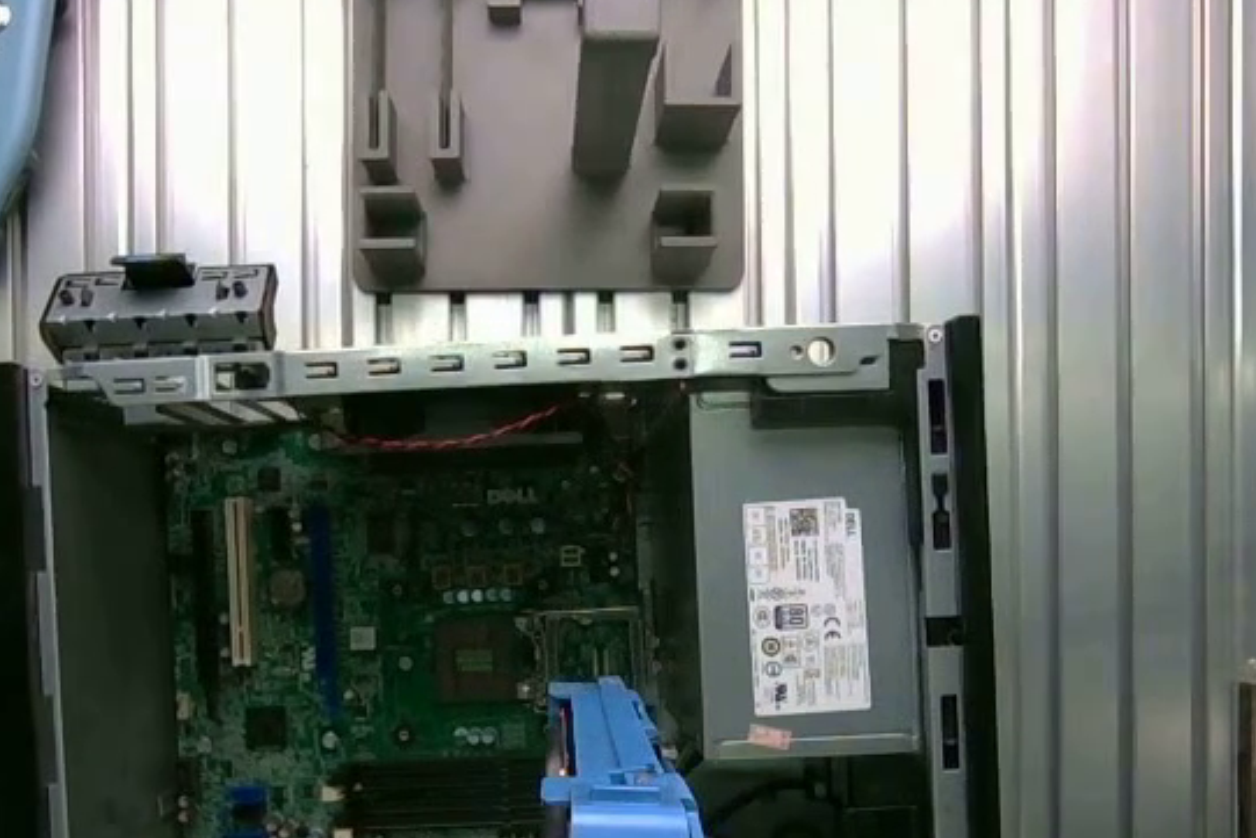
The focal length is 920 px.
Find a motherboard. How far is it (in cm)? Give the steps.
Location: (384, 604)
Edges: (176, 667), (647, 648)
Span in the image = √((647 - 176)² + (667 - 648)²) = 471 px
Actual span ≈ 24.3 cm
Distance = focal length · actual span / span in the image = 920 · 24.3 / 471 = 47.5 cm
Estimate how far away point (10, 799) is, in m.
0.32
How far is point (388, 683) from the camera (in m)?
0.47
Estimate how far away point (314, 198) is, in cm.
49.1
